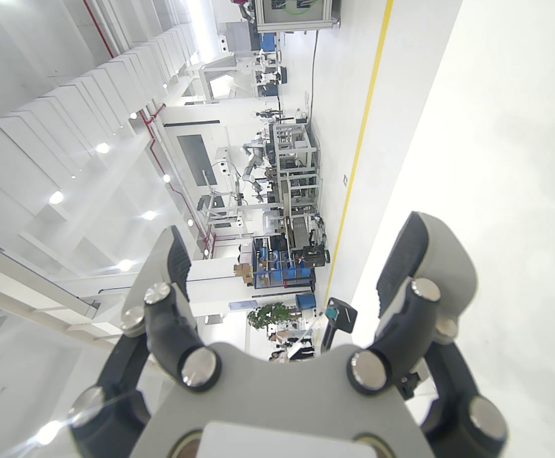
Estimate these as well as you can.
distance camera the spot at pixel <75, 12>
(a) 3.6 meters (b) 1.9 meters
a
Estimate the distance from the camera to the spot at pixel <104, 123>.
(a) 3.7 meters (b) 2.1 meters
a
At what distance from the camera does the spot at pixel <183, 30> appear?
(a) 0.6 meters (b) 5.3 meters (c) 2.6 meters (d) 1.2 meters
b
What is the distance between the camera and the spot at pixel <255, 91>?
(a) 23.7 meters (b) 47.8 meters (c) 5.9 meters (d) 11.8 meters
c
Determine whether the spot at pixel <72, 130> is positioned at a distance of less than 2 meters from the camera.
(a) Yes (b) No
b
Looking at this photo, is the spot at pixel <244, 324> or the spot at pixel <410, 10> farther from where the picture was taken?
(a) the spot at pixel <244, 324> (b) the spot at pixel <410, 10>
a
